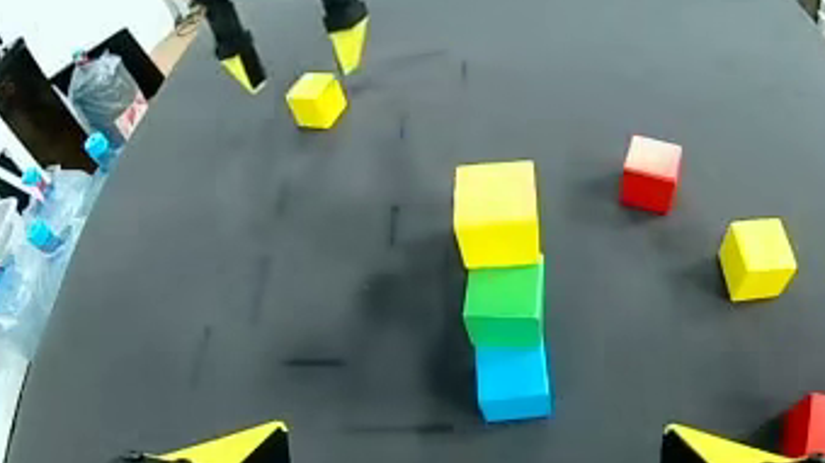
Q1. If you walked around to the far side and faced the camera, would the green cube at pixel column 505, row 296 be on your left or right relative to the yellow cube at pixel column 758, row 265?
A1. right

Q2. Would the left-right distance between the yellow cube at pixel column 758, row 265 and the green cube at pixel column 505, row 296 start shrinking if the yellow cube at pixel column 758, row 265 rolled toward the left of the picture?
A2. yes

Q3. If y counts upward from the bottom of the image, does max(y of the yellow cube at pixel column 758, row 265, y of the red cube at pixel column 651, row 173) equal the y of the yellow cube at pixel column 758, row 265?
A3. no

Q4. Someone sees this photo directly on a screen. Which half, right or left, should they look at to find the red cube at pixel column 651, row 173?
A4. right

